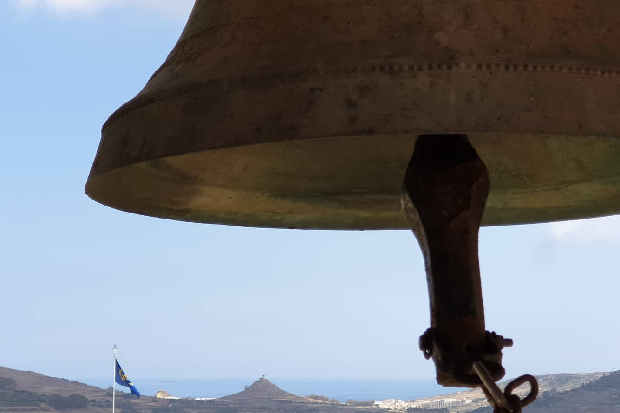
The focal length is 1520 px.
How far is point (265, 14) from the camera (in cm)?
158.1
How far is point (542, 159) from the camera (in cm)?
171.1
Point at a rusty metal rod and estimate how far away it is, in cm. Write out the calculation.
Pixel: (452, 255)
Opposite edges: (439, 136), (467, 386)
Span in the image = sqrt((467 - 439)**2 + (386 - 136)**2) = 252 px
Physical span ~ 27.0 cm
Depth = focal length * physical span / span in the image = 1520 * 27.0 / 252 = 162.9 cm
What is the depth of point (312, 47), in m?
1.558
